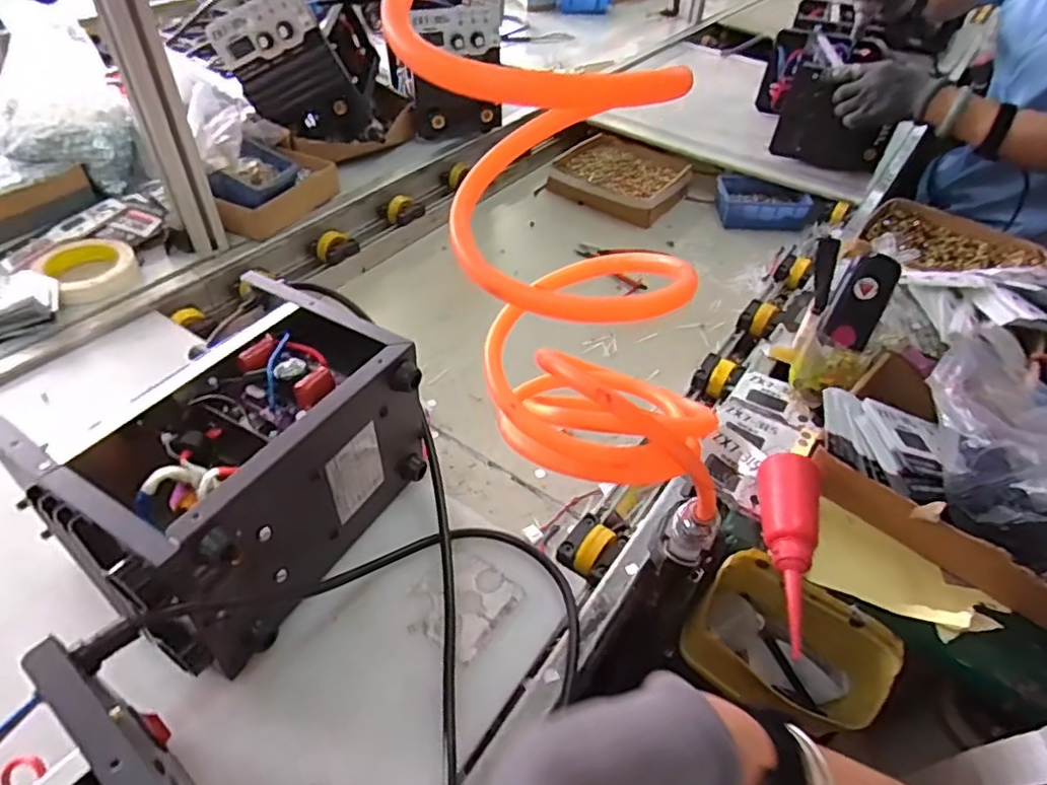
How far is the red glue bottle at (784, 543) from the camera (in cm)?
50.7
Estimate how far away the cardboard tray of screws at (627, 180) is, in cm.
116.7
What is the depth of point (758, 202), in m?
1.081
